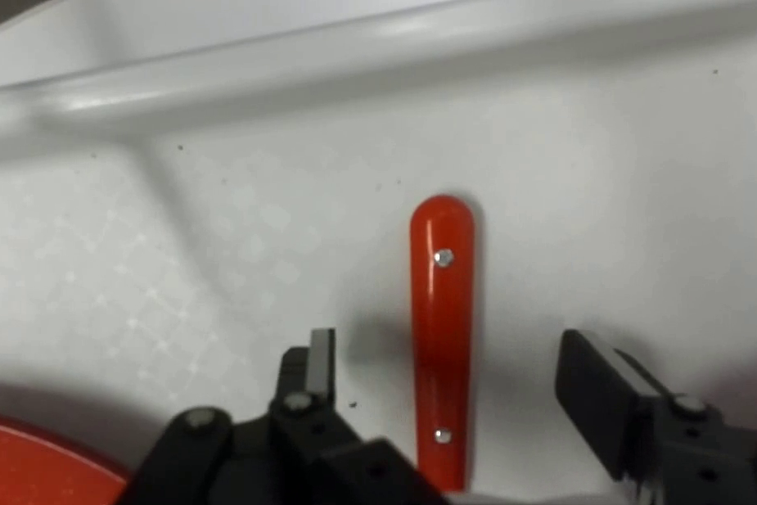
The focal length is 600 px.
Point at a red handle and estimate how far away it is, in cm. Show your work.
Location: (441, 327)
Edges: (412, 343), (472, 343)
Span in pixels = 472 − 412 = 60 px
Real span ≈ 1.7 cm
Distance from the camera = focal length × real span ÷ span in pixels = 600 × 1.7 ÷ 60 = 17.0 cm
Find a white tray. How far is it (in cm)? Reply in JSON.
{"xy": [630, 205], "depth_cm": 17.1}
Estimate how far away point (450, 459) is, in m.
0.182
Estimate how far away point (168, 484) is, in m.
0.096
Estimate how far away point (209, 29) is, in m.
0.171
